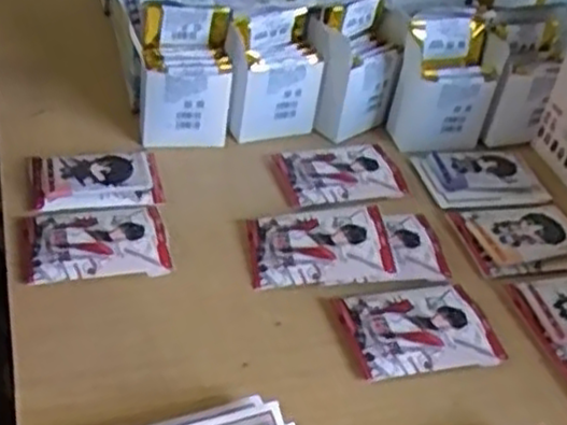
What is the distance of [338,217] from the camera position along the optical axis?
0.619 m

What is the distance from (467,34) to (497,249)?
0.212 meters

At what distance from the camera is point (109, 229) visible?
1.971 feet

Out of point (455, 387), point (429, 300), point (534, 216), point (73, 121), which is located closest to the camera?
point (455, 387)

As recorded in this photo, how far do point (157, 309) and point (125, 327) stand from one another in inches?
1.11

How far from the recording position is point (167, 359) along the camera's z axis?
0.519 meters

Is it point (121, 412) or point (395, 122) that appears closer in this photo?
point (121, 412)

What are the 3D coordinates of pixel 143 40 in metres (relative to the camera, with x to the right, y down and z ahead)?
(-0.125, -0.153, 0.702)

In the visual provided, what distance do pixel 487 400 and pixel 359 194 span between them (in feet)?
0.736

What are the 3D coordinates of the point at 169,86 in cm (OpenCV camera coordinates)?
(-9.8, -10.8, 67.8)

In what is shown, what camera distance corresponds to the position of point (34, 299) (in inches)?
21.43

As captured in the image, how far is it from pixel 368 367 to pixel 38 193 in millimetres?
300

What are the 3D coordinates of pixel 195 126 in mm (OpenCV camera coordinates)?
(-79, -77, 708)

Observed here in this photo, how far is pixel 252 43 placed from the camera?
2.366 ft

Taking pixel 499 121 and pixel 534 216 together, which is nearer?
pixel 534 216

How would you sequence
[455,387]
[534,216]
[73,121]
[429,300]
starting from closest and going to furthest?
[455,387] → [429,300] → [534,216] → [73,121]

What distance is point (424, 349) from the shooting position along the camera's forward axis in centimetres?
54.8

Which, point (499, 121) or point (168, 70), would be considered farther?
point (499, 121)

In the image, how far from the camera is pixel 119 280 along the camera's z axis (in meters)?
0.568

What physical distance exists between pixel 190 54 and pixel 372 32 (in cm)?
18.8

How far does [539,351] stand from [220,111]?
0.331m

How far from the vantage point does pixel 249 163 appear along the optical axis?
28.39 inches

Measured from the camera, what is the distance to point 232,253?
61.1 centimetres
